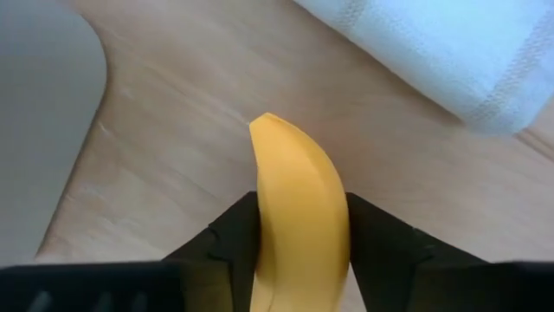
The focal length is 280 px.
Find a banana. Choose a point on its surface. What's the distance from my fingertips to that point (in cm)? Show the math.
Where the fingertips would meet: at (305, 207), depth ≈ 11.0 cm
Banana: at (305, 248), depth ≈ 8.7 cm
Forward = object depth − fingertip depth = 8.7 − 11.0 = -2.3 cm
Right of the fingertips ≈ -0.2 cm
Down from the fingertips ≈ 0.9 cm
Distance = √(forward² + right² + down²) = √((-2.3)² + (-0.2)² + 0.9²) = 2.5 cm
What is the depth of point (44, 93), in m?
0.120
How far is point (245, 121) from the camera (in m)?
0.113
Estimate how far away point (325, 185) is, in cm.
8.9
